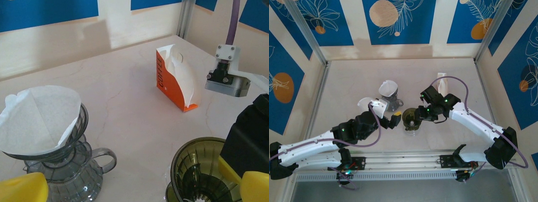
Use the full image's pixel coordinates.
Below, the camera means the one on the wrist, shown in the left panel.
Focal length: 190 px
**Question:** How big a vertical shift, in the gripper's own frame, aims the gripper at the dark green dripper at (x=207, y=182)? Report lengths in mm.
**Answer:** down by 127 millimeters

**Question:** Am I to the right of the dark green dripper at (x=207, y=182), meaning I should slide left?
**Answer:** no

**Question:** Compute the lateral displacement of the white paper coffee filter at (x=36, y=117) from the center of the fingertips. Report lengths in mm.
**Answer:** left by 143 millimeters

